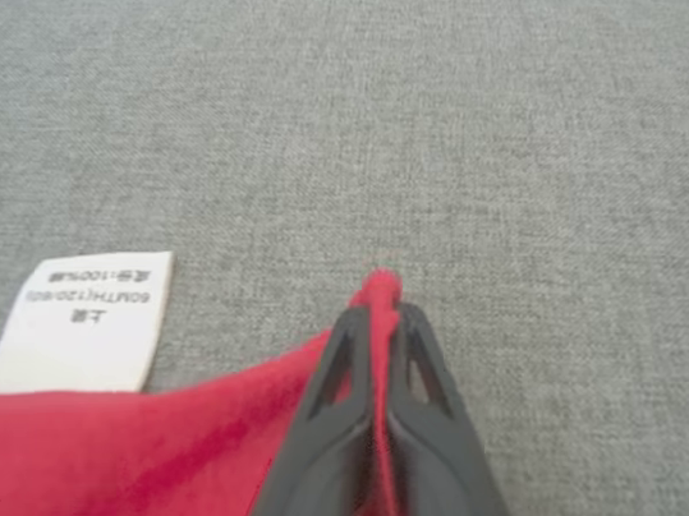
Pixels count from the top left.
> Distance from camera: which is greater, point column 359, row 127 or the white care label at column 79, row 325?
point column 359, row 127
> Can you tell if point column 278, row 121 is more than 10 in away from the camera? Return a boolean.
false
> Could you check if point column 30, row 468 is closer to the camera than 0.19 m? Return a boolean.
true
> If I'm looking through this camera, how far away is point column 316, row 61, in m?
0.175
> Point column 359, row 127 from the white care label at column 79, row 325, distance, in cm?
7.6
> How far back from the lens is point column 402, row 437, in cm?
7.5
